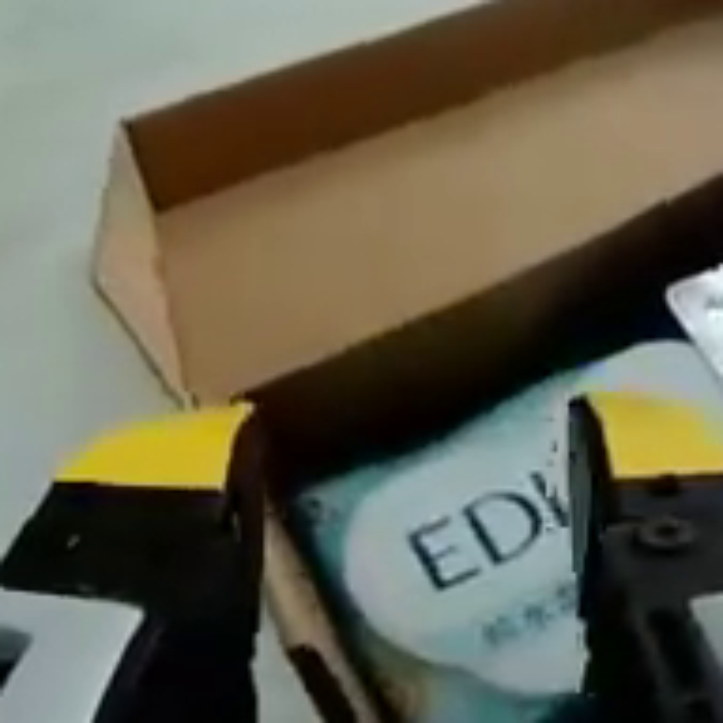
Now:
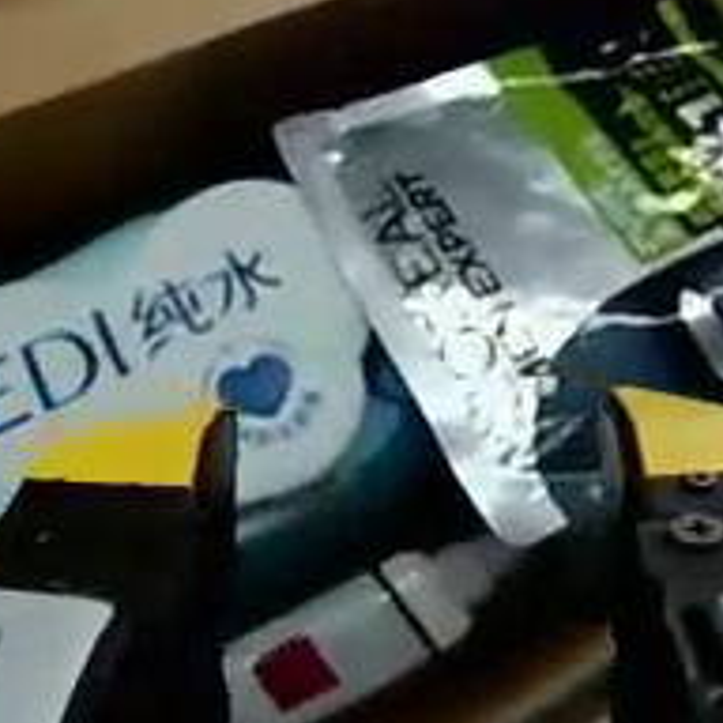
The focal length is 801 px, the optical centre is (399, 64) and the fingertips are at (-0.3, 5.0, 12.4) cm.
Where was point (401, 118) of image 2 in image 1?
out of view
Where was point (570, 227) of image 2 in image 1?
out of view
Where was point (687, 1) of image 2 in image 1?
out of view
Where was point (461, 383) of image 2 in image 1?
out of view
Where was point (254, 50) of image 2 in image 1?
[648, 225]
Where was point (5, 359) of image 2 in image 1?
[448, 522]
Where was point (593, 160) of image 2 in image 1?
out of view
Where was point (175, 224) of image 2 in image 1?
[590, 385]
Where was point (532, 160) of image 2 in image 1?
out of view
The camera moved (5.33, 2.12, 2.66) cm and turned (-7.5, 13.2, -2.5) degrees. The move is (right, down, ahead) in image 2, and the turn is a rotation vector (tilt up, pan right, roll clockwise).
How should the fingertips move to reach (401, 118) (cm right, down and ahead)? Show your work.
Same point in image 1: out of view, so can't triangulate
Depth ≈ 21.2 cm
Right of the camera = (x - centre x) · depth / focal length = (401 - 399) · 21.2 / 801 = 0.1 cm
Down from the camera = (y - centre y) · depth / focal length = (118 - 64) · 21.2 / 801 = 1.4 cm
Offset = (right, down, depth) - fingertips = (0.1, 1.4, 21.2) - (-0.3, 5.0, 12.4) = (0.4, -3.6, 8.8) cm
Between the fingers? no
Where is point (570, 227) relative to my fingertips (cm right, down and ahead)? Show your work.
Same point in image 1: out of view, so can't triangulate
Depth ≈ 18.9 cm
Right of the camera ≈ 4.2 cm
Down from the camera ≈ 4.0 cm
Offset = (right, down, depth) - fingertips = (4.2, 4.0, 18.9) - (-0.3, 5.0, 12.4) = (4.5, -1.0, 6.5) cm
Between the fingers? no
